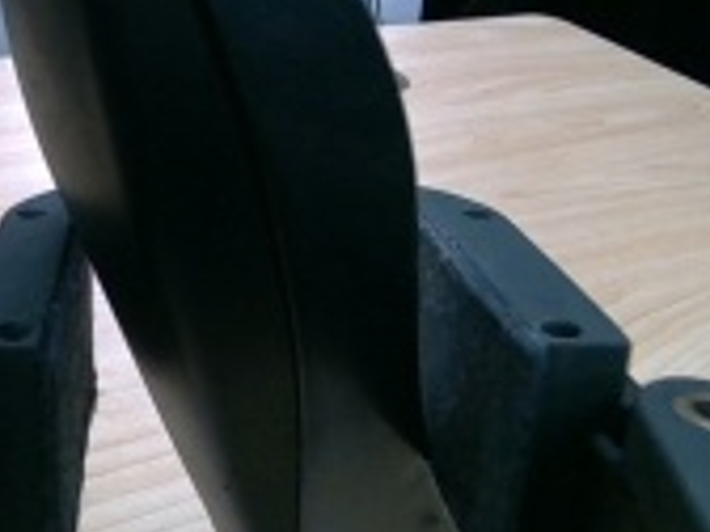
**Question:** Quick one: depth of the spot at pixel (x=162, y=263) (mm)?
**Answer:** 74mm.

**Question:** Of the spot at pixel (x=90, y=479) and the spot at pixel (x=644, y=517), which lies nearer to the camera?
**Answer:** The spot at pixel (x=644, y=517).

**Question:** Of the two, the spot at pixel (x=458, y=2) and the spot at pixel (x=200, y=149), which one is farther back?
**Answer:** The spot at pixel (x=458, y=2).

